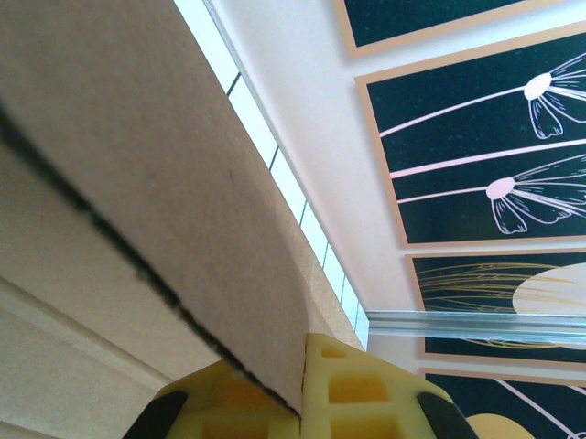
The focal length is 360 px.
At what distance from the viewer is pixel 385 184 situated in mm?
512

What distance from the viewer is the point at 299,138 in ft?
1.547

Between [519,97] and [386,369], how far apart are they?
40.6 cm

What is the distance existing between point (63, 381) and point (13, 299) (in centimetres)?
5.2

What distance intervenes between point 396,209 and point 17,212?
0.483m

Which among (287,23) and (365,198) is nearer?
(287,23)

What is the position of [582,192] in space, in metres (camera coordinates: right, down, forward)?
(0.368, -0.037, 0.452)

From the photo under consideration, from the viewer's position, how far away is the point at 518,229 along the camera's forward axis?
0.528 metres

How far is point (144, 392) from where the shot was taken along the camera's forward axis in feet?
0.763

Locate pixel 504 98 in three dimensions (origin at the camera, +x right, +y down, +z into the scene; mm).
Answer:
(225, -130, 378)

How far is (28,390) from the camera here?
0.173 meters

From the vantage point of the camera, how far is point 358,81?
1.304 feet

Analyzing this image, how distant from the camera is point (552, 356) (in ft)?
2.224

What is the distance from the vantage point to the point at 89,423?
201 mm

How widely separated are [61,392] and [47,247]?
0.266ft

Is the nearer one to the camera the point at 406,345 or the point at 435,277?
the point at 435,277

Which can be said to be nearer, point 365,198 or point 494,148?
point 494,148

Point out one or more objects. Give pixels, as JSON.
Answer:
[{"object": "box", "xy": [137, 165]}]
